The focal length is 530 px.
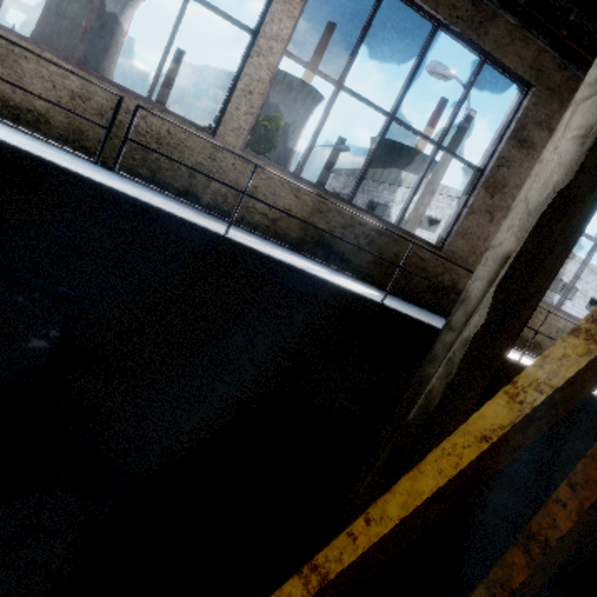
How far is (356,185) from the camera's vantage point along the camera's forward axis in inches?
315

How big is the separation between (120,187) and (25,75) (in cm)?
245

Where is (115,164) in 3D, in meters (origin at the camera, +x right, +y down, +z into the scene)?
(-1.47, -1.08, 4.14)

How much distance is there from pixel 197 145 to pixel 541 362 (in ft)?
15.1

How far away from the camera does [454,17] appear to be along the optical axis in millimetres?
7759

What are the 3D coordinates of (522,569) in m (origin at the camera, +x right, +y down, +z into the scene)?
(2.20, 2.74, 5.71)

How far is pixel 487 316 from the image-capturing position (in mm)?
5502

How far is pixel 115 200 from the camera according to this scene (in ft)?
14.1

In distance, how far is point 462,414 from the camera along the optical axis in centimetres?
575

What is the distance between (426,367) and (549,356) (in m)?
1.54

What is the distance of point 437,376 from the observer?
5704 mm

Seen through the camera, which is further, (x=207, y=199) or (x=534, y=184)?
(x=207, y=199)

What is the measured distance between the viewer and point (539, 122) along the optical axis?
888 centimetres

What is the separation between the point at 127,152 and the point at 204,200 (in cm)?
116

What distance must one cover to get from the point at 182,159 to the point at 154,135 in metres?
0.45

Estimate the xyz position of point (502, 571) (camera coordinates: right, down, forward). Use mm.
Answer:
(2081, 2864, 5889)

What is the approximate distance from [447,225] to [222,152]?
392 cm

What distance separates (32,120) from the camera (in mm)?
5891

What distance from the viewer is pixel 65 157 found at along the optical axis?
5110 millimetres

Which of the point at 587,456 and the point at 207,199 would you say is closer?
the point at 587,456
